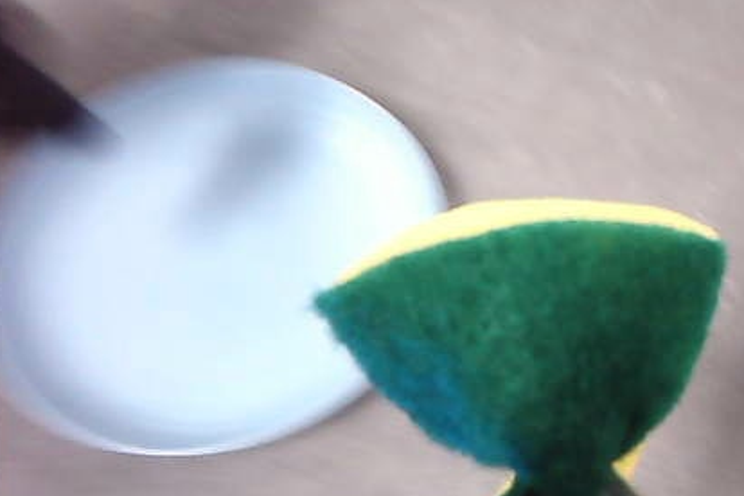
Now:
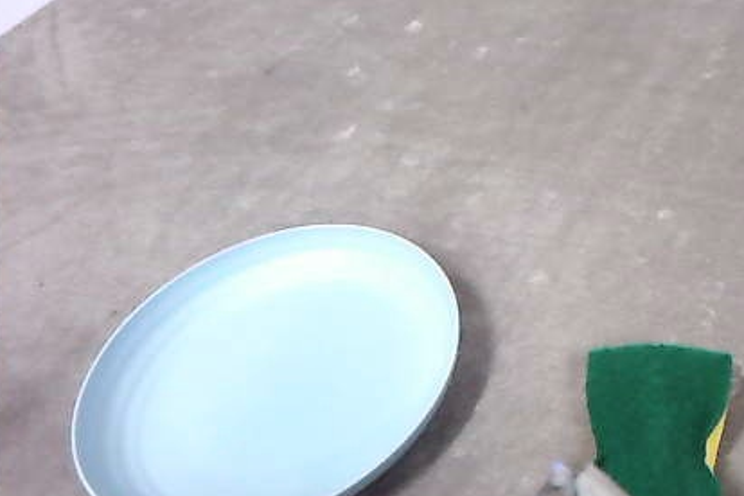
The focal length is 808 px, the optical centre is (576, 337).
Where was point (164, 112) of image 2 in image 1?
out of view
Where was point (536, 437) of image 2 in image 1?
hidden
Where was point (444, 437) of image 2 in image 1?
hidden
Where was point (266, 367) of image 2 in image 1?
[208, 239]
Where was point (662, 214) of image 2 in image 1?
[653, 92]
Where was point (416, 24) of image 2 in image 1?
out of view
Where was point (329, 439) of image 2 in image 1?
[294, 335]
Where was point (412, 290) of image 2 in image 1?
[378, 162]
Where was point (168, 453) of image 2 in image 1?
[103, 339]
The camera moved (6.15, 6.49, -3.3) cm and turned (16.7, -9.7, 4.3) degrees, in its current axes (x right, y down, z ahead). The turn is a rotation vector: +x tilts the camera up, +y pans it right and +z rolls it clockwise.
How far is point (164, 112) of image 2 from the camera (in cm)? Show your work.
Match in image 1: out of view, so can't triangulate
Depth by eye ≈ 64.6 cm
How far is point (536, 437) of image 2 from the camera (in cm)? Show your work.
Match in image 1: hidden, so can't triangulate
Depth by eye ≈ 39.4 cm
